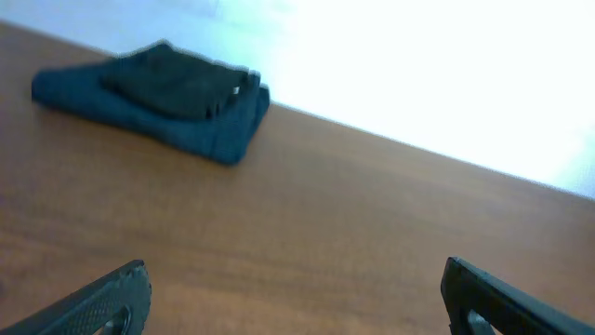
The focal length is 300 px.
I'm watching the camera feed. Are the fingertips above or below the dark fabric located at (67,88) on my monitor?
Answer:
below
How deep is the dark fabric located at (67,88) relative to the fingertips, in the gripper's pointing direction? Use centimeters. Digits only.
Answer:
29.3
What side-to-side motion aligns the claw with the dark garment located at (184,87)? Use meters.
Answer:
left 0.154
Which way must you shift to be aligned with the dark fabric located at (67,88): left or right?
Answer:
left
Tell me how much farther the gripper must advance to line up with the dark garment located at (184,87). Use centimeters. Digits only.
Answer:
34.0
